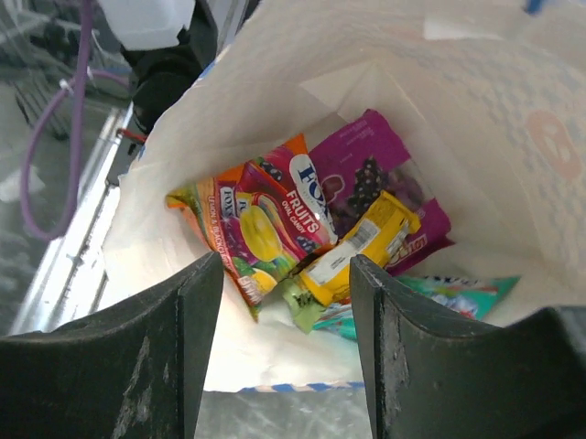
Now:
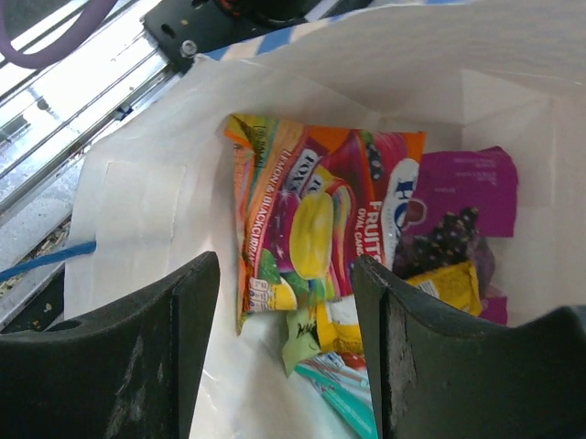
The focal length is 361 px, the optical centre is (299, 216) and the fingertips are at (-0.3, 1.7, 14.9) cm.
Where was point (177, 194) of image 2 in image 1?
[165, 255]
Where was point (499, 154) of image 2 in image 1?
[368, 113]
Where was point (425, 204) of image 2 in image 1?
[339, 175]
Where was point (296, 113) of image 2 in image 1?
[208, 173]
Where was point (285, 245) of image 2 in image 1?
[245, 249]
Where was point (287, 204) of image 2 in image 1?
[231, 224]
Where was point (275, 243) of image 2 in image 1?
[238, 251]
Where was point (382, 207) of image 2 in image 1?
[297, 193]
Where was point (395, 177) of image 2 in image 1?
[294, 171]
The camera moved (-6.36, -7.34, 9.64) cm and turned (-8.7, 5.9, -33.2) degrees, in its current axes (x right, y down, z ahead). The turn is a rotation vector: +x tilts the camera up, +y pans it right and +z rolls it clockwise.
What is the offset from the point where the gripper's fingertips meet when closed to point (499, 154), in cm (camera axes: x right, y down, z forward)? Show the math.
Match in image 1: (368, 113)
Lens distortion: small
Corrected for the turn = (368, 113) rotated by (8.7, -5.9, 33.2) degrees = (396, 104)
Parallax in x = 396 - 499 = -103 px
Pixels from centre = 396 - 299 = 97 px
Depth = (focal length × move right - pixels from centre × move ahead) / parallax = (361 × (-6.36) - 97 × 9.64) / (-103) = (-2295.96 - 935.08) / (-103) = -3231.04 / (-103) = 31.4 cm
Right of the camera ≈ 17.5 cm
Down from the camera ≈ -5.5 cm
From the fingertips = (right, down, depth) - fingertips = (17.5, -5.5, 31.4) - (-0.3, 1.7, 14.9) = (17.8, -7.2, 16.5) cm
Between the fingers? no
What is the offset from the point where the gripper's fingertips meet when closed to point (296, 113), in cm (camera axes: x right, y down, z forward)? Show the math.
Match in image 1: (208, 173)
Lens distortion: small
Corrected for the turn = (208, 173) rotated by (8.7, -5.9, 33.2) degrees = (223, 60)
Parallax in x = 223 - 296 = -73 px
Pixels from centre = 223 - 299 = -76 px
Depth = (focal length × move right - pixels from centre × move ahead) / parallax = (361 × (-6.36) - (-76) × 9.64) / (-73) = (-2295.96 - (-732.64)) / (-73) = -1563.32 / (-73) = 21.4 cm
Right of the camera = (x - centre x) × depth / focal length = (296 - 299) × 21.4 / 361 = -0.2 cm
Down from the camera = (y - centre y) × depth / focal length = (113 - 216) × 21.4 / 361 = -6.1 cm
From the fingertips = (right, down, depth) - fingertips = (-0.2, -6.1, 21.4) - (-0.3, 1.7, 14.9) = (0.1, -7.8, 6.5) cm
Between the fingers? no
